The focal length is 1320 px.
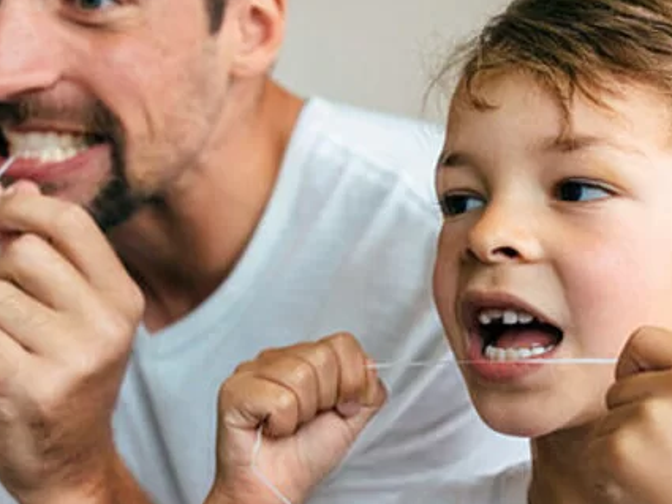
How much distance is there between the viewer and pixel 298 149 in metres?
1.02

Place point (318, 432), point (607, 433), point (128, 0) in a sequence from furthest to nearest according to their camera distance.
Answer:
1. point (128, 0)
2. point (318, 432)
3. point (607, 433)

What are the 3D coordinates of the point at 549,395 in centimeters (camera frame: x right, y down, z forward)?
(11, 7, 65)

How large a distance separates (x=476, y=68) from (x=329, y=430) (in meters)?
0.23

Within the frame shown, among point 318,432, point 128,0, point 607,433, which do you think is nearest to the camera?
point 607,433

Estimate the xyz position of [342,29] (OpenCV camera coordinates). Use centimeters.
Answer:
(0, -17, 99)

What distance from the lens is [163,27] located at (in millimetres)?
996

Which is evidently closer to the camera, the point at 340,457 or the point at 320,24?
the point at 340,457

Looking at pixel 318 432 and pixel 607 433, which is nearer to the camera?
pixel 607 433

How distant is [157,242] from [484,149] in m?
0.45

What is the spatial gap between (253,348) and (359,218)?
13 centimetres

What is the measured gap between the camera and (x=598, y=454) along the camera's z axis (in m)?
0.58

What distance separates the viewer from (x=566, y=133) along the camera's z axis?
643 mm

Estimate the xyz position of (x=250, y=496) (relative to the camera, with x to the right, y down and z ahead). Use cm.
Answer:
(-5, 14, 75)

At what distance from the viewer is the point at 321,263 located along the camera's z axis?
1.00 m

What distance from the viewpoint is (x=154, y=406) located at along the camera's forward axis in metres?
1.02

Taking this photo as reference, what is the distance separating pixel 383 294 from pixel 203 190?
0.62 ft

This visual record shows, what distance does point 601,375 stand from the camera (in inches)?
25.6

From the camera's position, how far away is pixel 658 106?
0.64m

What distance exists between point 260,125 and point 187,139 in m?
0.06

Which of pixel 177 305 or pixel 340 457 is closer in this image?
pixel 340 457

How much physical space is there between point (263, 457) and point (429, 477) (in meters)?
0.16

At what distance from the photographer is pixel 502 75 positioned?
68cm
